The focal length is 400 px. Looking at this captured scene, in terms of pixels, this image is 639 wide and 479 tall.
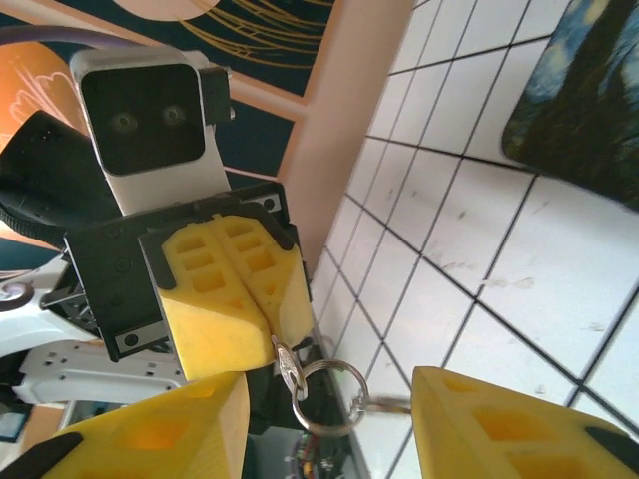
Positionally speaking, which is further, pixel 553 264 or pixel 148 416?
pixel 553 264

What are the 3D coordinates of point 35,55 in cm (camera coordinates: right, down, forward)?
(-42.9, -28.5, 59.1)

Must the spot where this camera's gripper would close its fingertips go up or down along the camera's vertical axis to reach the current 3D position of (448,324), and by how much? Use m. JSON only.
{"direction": "down", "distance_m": 0.031}

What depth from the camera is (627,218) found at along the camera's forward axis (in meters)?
0.202

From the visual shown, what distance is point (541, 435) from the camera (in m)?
0.063

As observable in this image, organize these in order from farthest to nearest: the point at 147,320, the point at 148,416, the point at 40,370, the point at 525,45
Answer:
1. the point at 40,370
2. the point at 525,45
3. the point at 147,320
4. the point at 148,416

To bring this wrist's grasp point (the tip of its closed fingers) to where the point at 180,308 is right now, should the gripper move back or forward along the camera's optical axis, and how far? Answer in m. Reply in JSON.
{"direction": "forward", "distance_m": 0.028}

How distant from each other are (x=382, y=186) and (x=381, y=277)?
13.6 cm

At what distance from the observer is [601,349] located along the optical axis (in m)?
0.197

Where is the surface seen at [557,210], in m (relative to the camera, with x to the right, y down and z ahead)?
(0.150, -0.021, 0.246)

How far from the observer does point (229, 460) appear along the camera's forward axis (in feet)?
0.256

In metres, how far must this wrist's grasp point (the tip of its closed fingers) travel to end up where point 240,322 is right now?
0.036

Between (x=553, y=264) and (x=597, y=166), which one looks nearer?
(x=597, y=166)

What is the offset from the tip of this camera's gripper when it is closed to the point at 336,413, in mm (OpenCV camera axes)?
(19, 163, 362)

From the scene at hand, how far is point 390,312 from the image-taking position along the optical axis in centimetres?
41.2

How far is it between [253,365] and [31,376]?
407mm

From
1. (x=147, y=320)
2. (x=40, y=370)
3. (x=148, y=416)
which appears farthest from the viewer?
(x=40, y=370)

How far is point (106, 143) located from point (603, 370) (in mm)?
246

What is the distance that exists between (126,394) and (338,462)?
0.242 meters

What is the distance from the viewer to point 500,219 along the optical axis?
11.51 inches

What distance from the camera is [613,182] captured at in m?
0.135

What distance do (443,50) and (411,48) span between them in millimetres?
114

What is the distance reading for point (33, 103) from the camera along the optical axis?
0.610 meters

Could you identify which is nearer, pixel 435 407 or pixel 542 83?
pixel 435 407

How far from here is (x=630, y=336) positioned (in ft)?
0.610

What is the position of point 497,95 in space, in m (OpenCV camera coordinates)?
(0.153, -0.128, 0.336)

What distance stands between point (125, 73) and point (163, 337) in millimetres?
115
